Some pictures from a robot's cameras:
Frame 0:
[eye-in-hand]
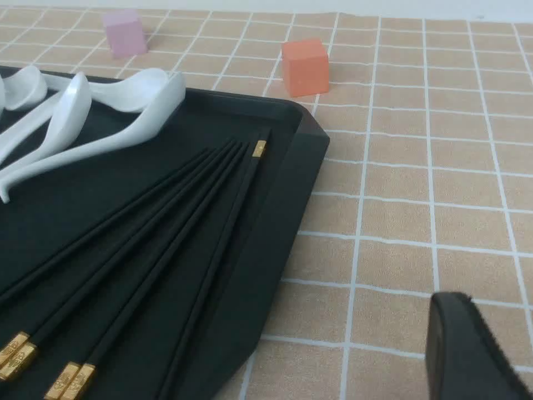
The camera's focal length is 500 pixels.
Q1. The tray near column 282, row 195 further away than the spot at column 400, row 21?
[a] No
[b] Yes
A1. a

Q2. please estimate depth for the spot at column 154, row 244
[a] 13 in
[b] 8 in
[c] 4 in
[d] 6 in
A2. a

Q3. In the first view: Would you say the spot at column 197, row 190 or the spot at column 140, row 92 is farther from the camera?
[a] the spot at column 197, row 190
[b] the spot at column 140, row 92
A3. b

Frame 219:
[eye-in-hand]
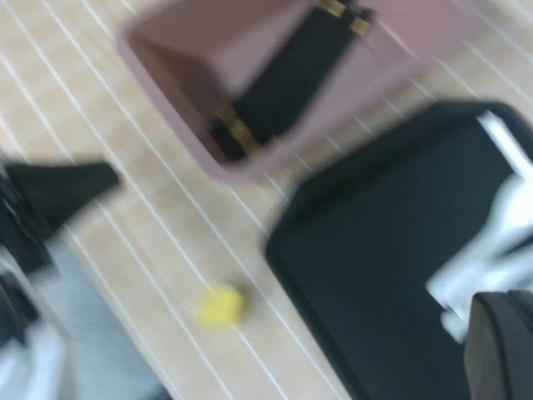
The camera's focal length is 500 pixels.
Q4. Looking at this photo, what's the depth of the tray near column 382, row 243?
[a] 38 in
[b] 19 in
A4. b

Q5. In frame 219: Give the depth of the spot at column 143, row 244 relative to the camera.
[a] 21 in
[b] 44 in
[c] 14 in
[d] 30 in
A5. a

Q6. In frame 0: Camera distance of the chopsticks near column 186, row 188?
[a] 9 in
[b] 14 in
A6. b

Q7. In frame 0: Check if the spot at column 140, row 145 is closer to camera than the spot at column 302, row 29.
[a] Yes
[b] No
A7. a

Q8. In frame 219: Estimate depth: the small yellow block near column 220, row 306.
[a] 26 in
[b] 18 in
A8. b

